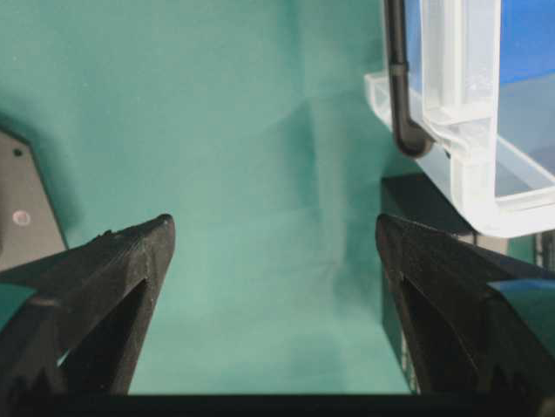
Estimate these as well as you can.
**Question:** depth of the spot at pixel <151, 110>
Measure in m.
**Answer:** It's 0.362 m away.

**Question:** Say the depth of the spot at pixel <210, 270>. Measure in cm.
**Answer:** Close to 42.5 cm.

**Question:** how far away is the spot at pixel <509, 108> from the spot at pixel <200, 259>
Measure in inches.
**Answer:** About 9.5 in, straight-line.

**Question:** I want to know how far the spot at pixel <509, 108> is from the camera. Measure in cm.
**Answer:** It's roughly 36.4 cm from the lens.

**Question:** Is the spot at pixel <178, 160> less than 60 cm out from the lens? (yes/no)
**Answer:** Yes.

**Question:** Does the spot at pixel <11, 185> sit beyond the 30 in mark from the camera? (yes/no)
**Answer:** No.

